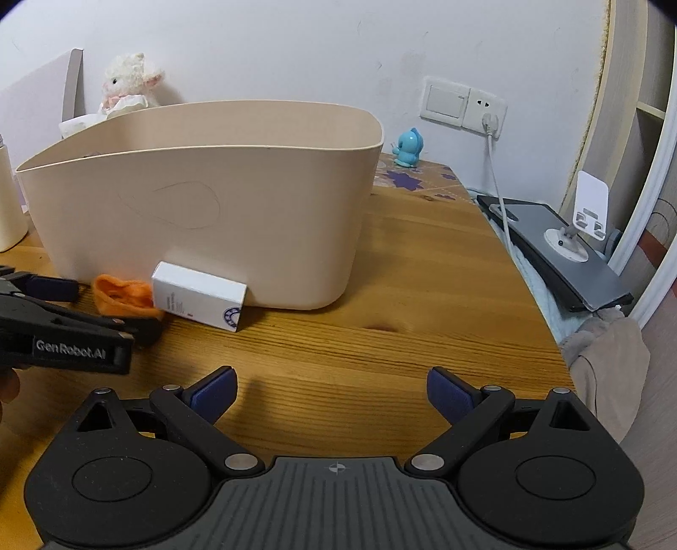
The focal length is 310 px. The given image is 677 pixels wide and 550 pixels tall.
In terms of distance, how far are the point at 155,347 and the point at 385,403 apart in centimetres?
15.1

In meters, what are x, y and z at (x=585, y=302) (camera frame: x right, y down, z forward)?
(0.362, 0.008, 0.353)

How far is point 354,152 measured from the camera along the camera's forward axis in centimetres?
14.0

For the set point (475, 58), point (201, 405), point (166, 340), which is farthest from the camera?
point (475, 58)

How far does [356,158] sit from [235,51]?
538 millimetres

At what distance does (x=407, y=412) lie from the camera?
17.2 cm

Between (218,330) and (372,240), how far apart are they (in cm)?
17.4

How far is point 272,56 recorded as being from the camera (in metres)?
0.456

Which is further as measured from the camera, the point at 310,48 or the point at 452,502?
the point at 310,48

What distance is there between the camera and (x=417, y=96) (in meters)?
0.493

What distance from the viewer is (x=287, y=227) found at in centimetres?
16.3

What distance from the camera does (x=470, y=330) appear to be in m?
0.228

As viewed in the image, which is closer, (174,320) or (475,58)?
(174,320)

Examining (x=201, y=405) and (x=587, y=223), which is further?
(x=587, y=223)

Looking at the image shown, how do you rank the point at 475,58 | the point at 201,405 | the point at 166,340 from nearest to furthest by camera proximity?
the point at 201,405 < the point at 166,340 < the point at 475,58

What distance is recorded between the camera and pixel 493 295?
0.264m

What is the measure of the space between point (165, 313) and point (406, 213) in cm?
28.7

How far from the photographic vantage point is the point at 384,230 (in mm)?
326

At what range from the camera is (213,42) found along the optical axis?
429mm

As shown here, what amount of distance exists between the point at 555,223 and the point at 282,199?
60.1cm

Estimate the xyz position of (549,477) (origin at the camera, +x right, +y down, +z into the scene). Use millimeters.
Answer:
(43, 36, 45)

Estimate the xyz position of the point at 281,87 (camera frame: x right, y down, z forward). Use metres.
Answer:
(-0.100, -0.395, 0.498)

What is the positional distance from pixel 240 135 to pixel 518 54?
1.799 feet
